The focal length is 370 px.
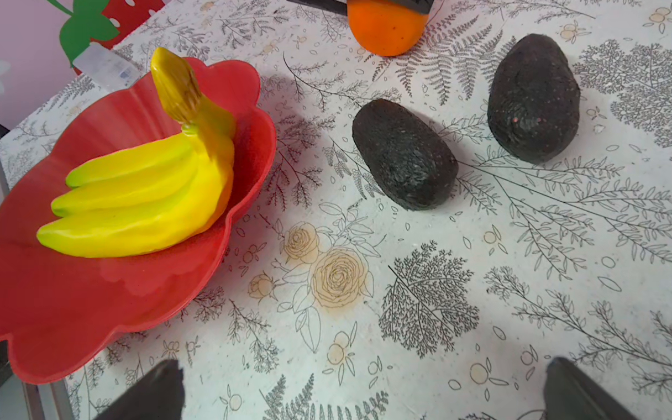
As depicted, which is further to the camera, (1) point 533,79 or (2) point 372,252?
(2) point 372,252

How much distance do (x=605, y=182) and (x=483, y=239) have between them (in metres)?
0.08

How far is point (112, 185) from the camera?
0.32m

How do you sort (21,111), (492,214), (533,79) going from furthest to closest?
(21,111) > (492,214) > (533,79)

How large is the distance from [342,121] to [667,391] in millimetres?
255

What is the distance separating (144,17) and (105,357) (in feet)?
1.69

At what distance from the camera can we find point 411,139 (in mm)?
220

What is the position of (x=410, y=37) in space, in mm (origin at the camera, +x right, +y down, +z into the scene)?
(65, -139, 302)

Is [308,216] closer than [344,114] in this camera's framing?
Yes

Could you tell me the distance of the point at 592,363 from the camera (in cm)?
18.2

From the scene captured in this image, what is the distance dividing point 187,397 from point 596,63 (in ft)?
1.16

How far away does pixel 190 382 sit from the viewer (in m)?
0.26

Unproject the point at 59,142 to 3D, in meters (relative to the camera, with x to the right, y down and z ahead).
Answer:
(-0.253, -0.060, 0.359)

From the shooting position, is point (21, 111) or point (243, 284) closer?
point (243, 284)

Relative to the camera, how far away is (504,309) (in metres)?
0.21

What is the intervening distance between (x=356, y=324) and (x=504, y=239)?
0.336 ft

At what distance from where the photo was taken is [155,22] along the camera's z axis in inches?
20.79

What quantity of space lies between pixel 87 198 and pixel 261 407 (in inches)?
8.12

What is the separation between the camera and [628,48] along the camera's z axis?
24.6 cm

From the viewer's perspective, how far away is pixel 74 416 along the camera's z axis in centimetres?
27.9

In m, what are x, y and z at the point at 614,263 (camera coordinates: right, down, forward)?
(0.152, 0.027, 0.195)

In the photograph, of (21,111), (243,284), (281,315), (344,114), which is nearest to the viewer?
(281,315)

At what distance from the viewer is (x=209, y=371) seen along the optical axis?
0.26 metres
